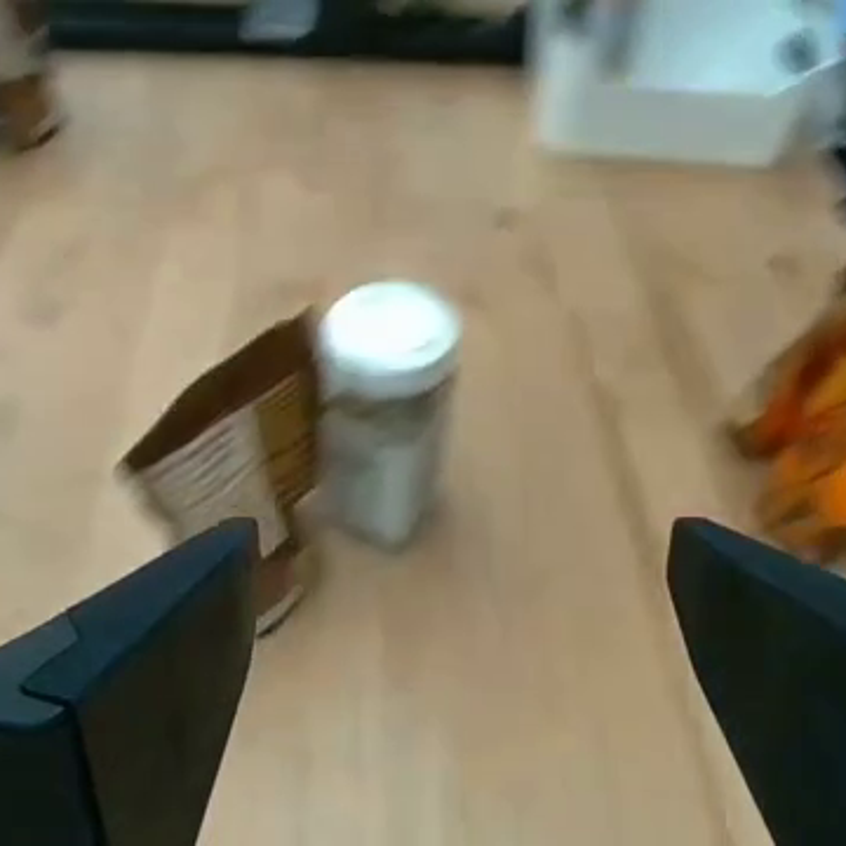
In a horizontally flipped copy of this photo, which side of the brown sachet at pixel (224, 461) would the white-lidded jar at pixel (391, 327) be on: right or left?
left

If the white-lidded jar at pixel (391, 327) tows the brown sachet at pixel (224, 461) behind it, which way is the pair heading in the image, right or left?
right

